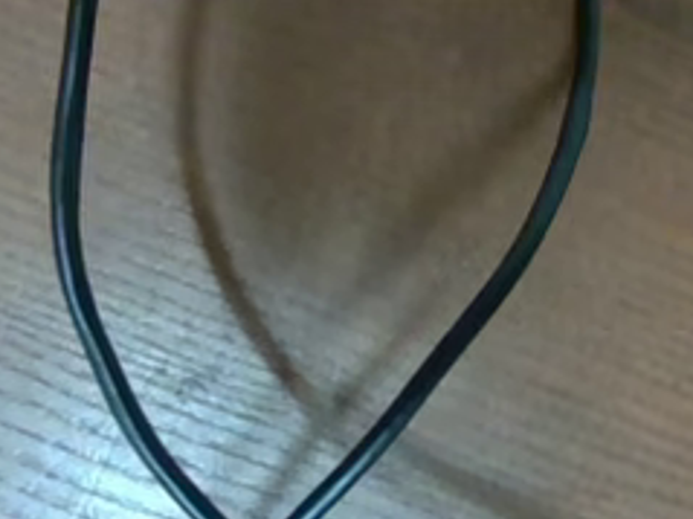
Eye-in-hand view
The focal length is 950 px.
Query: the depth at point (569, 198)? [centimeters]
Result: 20.6 centimeters.
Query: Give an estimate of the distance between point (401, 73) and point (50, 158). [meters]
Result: 0.077 meters.
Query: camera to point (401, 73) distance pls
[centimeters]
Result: 20.3 centimeters.
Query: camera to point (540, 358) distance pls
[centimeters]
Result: 20.8 centimeters.
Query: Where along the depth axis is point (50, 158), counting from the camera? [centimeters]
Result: 20.1 centimeters.
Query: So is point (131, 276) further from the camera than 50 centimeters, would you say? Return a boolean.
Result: False
